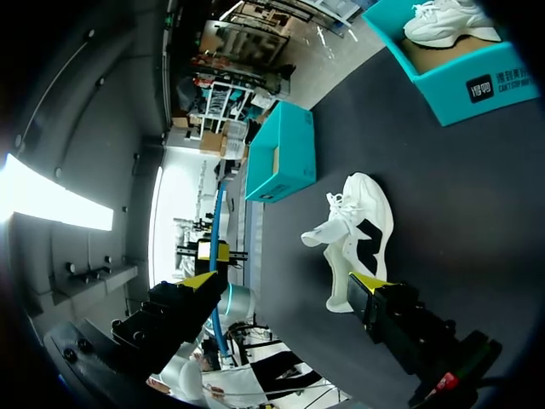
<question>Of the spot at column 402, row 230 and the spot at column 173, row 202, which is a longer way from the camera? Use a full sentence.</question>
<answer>Of the spot at column 402, row 230 and the spot at column 173, row 202, the one farther from the camera is the spot at column 173, row 202.</answer>
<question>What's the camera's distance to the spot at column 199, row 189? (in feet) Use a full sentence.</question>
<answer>In camera coordinates, the spot at column 199, row 189 has a depth of 12.6 feet.</answer>
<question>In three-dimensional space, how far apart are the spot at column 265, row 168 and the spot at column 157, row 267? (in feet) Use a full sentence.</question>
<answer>Measured in 3D, the distance from the spot at column 265, row 168 to the spot at column 157, row 267 is 14.7 feet.</answer>
